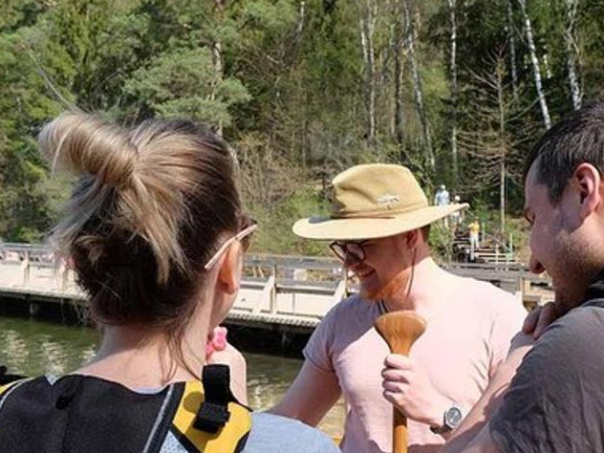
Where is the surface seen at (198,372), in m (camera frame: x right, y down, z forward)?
(-0.16, 0.22, 1.49)

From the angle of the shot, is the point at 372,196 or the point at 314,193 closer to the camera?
the point at 372,196

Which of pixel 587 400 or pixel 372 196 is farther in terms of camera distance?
pixel 372 196

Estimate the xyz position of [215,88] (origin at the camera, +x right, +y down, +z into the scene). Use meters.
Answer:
(-2.90, -4.66, 33.29)

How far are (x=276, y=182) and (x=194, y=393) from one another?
107 feet

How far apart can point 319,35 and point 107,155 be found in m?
34.6

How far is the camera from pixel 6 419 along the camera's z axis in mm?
1334

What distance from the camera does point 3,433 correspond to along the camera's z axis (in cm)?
132

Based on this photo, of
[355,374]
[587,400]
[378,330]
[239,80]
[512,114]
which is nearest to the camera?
[587,400]

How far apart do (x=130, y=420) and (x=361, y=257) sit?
1.52 meters

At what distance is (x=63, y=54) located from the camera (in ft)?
139

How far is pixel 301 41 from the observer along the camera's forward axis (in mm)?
35428

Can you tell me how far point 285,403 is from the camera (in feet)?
9.21

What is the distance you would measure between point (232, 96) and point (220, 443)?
107 feet

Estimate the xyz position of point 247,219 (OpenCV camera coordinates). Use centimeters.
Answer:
(-9, -1, 157)

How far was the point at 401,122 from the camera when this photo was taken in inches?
1302

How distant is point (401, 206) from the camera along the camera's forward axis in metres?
2.71

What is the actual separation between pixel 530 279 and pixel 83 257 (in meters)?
16.0

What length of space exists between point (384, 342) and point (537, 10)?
27.9 m

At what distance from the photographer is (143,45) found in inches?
1380

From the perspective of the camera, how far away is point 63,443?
4.23 ft

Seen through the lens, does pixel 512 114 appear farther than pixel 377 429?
Yes

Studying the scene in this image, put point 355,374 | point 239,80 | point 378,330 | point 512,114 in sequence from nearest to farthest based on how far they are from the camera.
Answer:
point 378,330 → point 355,374 → point 512,114 → point 239,80
